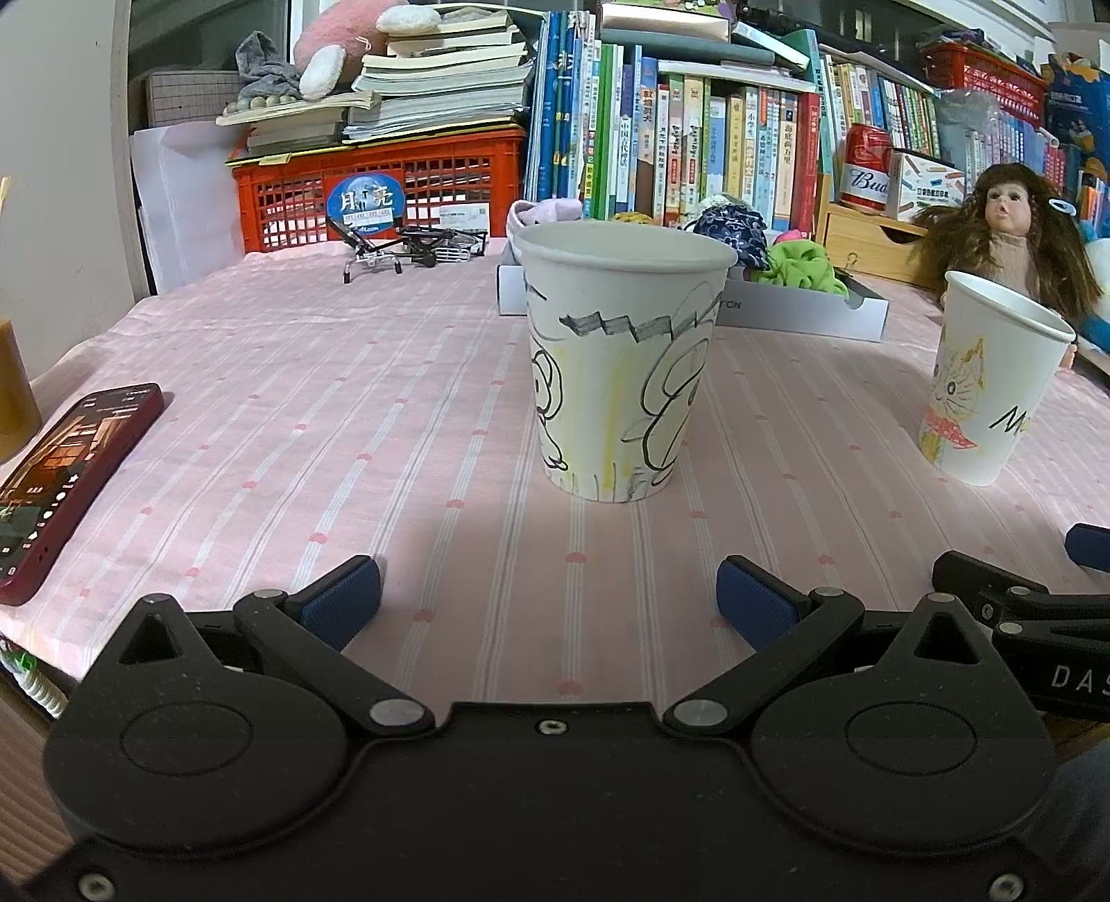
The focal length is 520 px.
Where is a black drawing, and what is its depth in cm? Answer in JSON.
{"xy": [644, 329], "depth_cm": 14.9}
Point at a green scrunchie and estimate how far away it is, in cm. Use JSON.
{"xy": [802, 264], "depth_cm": 34.3}
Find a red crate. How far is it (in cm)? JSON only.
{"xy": [463, 147], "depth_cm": 51.6}
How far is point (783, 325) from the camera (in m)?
0.345
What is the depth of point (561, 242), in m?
0.187
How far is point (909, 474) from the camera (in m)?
0.202
